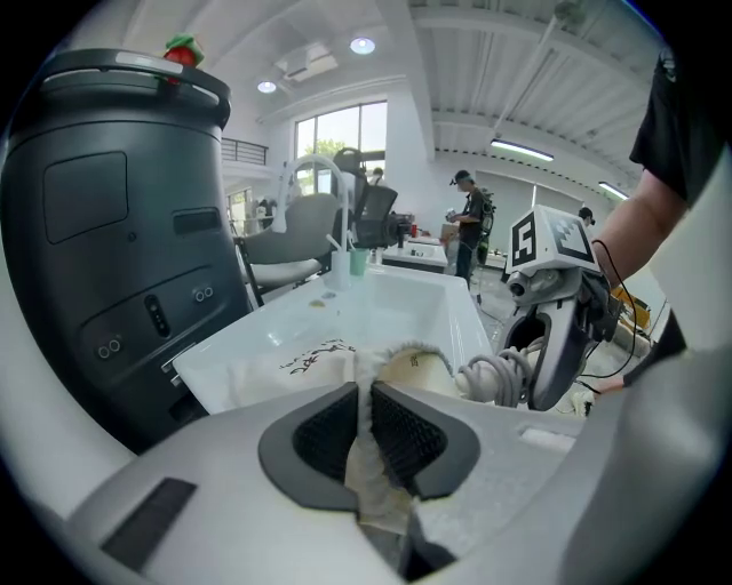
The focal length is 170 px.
> Which is nearer to us in this shot, the point at [384, 232] or the point at [344, 431]?
It's the point at [344, 431].
> Find the depth of the point at [426, 233].
419.8 centimeters from the camera.
> I'd like the distance from the camera to the point at [213, 287].
33.6 centimeters from the camera.
